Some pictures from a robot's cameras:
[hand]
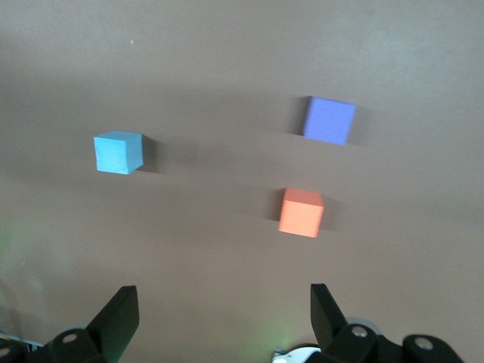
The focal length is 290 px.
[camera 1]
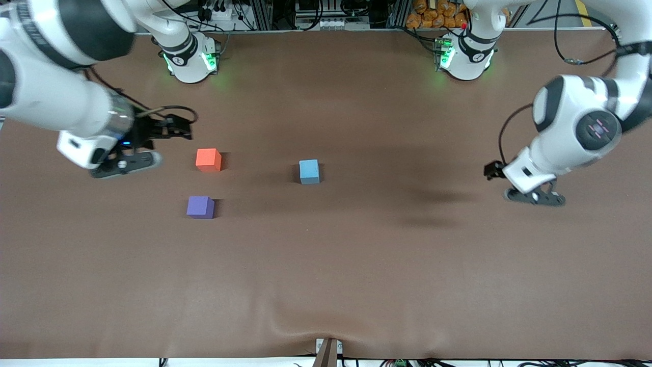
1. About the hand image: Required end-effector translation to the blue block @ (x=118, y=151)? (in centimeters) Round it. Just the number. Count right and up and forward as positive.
[-20, 7, 35]
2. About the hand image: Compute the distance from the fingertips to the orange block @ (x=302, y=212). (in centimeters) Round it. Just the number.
35
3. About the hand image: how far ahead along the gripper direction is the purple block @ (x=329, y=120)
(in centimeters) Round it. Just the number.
28
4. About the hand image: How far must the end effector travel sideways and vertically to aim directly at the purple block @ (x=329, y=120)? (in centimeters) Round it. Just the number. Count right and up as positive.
[14, 12]
